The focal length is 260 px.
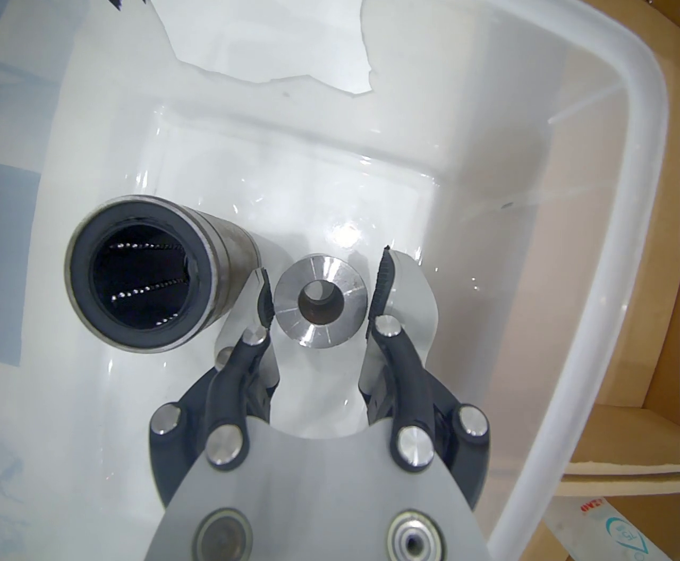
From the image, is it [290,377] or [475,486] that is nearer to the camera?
[475,486]

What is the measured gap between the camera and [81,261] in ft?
0.26

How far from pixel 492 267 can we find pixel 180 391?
0.18 m

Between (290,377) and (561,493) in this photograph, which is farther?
(290,377)

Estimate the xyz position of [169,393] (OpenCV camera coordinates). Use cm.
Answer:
(-10.1, 7.7, 15.5)

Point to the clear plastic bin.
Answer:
(646, 159)

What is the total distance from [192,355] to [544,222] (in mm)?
184

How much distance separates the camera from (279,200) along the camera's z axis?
5.82 inches

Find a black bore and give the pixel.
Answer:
(154, 270)

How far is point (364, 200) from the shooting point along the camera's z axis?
0.15 m

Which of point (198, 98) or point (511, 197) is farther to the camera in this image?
point (198, 98)

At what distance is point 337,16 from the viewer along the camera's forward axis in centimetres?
14.0

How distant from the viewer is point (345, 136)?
136 millimetres

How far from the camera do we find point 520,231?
8.8 cm

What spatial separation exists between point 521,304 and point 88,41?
20.5 cm

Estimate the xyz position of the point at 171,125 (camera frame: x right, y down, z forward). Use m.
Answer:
(-0.092, -0.083, 0.141)

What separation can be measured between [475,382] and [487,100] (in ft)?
0.33

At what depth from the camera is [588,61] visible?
0.06 metres

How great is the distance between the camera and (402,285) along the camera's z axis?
0.10 meters
